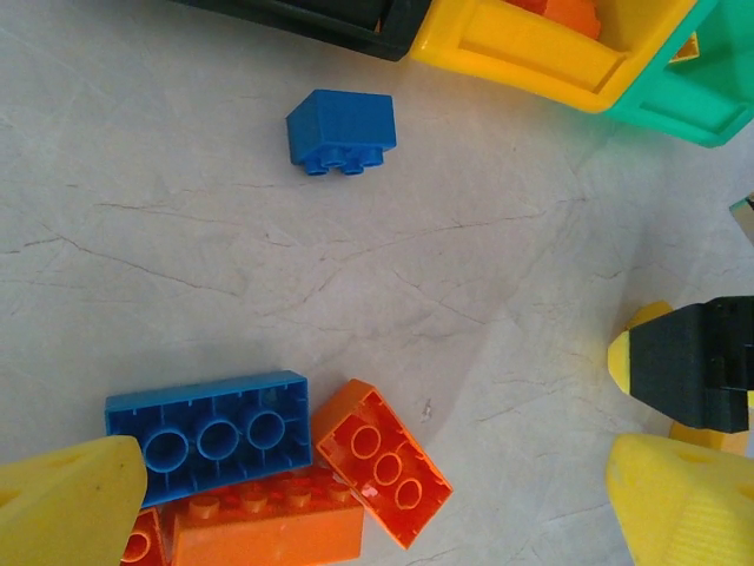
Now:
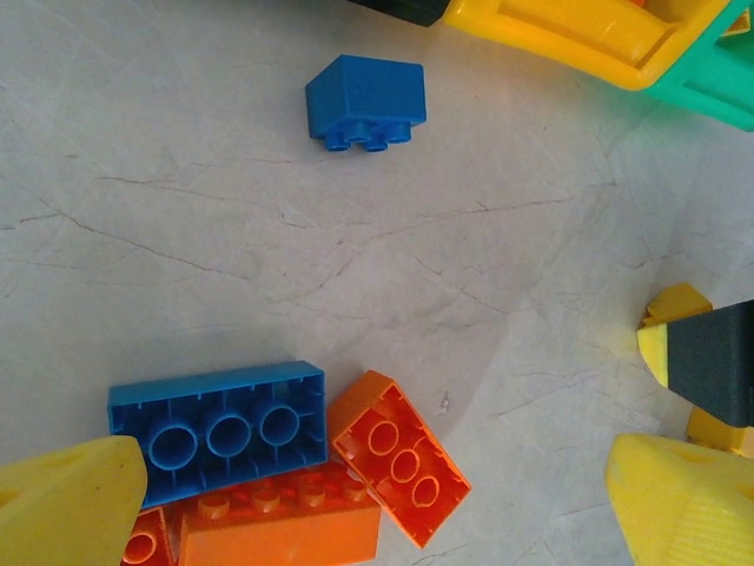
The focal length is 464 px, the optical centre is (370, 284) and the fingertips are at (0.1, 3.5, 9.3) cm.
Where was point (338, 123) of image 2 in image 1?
[315, 150]
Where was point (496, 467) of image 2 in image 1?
[480, 472]
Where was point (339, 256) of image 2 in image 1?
[322, 272]
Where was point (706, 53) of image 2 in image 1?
[657, 78]
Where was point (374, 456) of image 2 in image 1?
[357, 460]
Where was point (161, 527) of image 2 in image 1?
[155, 528]
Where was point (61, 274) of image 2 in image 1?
[63, 292]
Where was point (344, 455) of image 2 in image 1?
[328, 458]
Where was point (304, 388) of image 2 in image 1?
[289, 395]
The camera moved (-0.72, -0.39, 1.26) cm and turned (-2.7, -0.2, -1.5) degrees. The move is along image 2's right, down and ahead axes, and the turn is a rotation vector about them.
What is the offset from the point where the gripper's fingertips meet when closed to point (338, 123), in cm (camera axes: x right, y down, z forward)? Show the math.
Match in image 1: (315, 150)
Lens distortion: small
Without the rotation = (315, 150) rotated by (2.7, 0.2, 1.5) degrees = (320, 125)
Parallax in x = 320 - 338 = -18 px
Pixels from centre = 320 - 370 = -50 px
Depth = (focal length * move right - pixels from centre * move ahead) / parallax = (464 * (-0.72) - (-50) * 1.26) / (-18) = (-334.08 - (-63)) / (-18) = -271.08 / (-18) = 15.1 cm
Right of the camera = (x - centre x) * depth / focal length = (338 - 370) * 15.1 / 464 = -1.0 cm
Down from the camera = (y - centre y) * depth / focal length = (123 - 284) * 15.1 / 464 = -5.2 cm
From the fingertips = (right, down, depth) - fingertips = (-1.0, -5.2, 15.1) - (0.1, 3.5, 9.3) = (-1.1, -8.7, 5.8) cm
Between the fingers? no
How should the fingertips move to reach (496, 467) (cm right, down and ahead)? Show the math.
Match in image 1: (480, 472)
Lens distortion: small
Without the rotation = (480, 472) rotated by (2.7, 0.2, 1.5) degrees = (475, 450)
Parallax in x = 475 - 496 = -21 px
Pixels from centre = 475 - 370 = 105 px
Depth = (focal length * move right - pixels from centre * move ahead) / parallax = (464 * (-0.72) - 105 * 1.26) / (-21) = (-334.08 - 132.3) / (-21) = -466.38 / (-21) = 22.2 cm
Right of the camera = (x - centre x) * depth / focal length = (496 - 370) * 22.2 / 464 = 6.0 cm
Down from the camera = (y - centre y) * depth / focal length = (467 - 284) * 22.2 / 464 = 8.8 cm
From the fingertips = (right, down, depth) - fingertips = (6.0, 8.8, 22.2) - (0.1, 3.5, 9.3) = (5.9, 5.3, 12.9) cm
Between the fingers? no
